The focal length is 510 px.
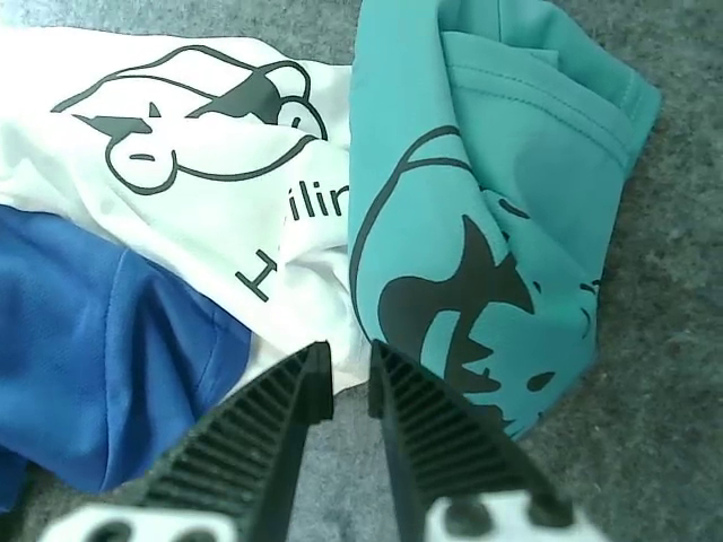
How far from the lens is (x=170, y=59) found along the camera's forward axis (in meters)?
0.227

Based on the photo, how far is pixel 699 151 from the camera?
0.228 meters

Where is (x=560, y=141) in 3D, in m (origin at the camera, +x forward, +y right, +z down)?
(0.177, 0.070, -0.045)

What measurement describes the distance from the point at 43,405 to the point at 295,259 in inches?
4.13

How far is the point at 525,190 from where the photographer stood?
168 mm

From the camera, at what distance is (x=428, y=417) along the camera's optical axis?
101 mm

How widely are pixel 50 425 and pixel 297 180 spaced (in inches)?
5.11

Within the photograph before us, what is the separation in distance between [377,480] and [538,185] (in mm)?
150

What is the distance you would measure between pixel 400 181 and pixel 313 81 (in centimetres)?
8.2

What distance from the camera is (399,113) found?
0.164m

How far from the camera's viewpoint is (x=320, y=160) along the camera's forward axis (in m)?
0.210

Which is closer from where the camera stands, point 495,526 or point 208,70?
point 495,526

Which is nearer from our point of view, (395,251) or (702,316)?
(395,251)

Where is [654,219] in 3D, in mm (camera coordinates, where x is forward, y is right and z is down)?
(229, 132, -24)

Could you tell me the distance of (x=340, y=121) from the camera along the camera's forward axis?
0.224m

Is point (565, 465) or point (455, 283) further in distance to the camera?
point (565, 465)

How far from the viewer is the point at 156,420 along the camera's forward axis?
21.4 centimetres

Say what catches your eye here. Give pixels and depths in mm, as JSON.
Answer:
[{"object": "white shirt", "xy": [192, 171], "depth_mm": 207}, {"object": "blue shirt", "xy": [90, 349], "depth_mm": 195}]
